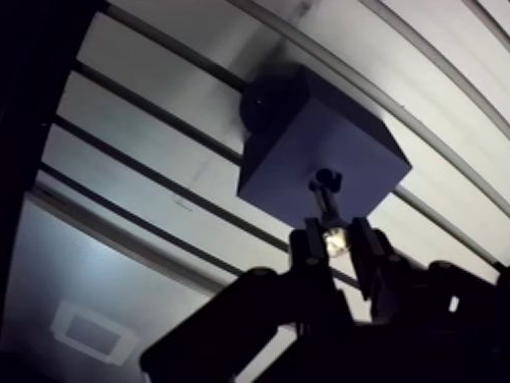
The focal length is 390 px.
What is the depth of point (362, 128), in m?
0.210
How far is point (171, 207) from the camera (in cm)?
32.0
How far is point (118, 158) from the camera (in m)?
0.298
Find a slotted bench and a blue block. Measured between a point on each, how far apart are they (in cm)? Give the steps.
Slotted bench: pixel (143, 132), depth: about 28.4 cm
Blue block: pixel (295, 132), depth: about 20.7 cm
Gap in the image plane: about 11.0 cm
Depth gap = 28.4 - 20.7 = 7.7 cm
Total distance = sqrt(gap in the image plane^2 + depth gap^2) = sqrt(11.0^2 + 7.7^2) = 13.4 cm
